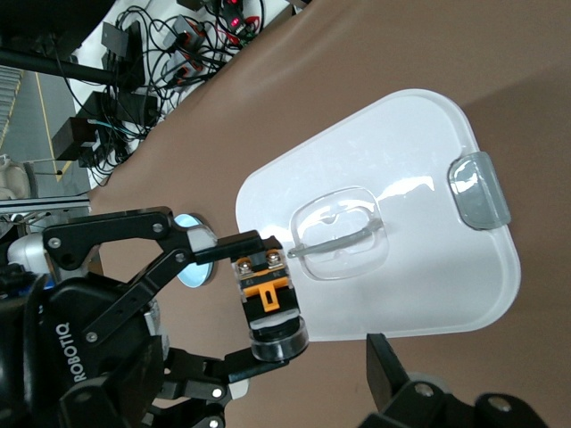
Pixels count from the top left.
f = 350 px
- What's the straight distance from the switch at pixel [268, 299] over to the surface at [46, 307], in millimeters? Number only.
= 121
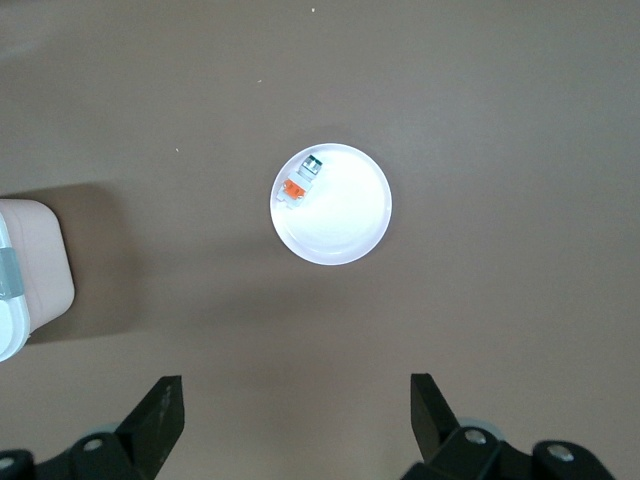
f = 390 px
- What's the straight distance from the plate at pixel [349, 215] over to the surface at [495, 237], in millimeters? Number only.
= 228
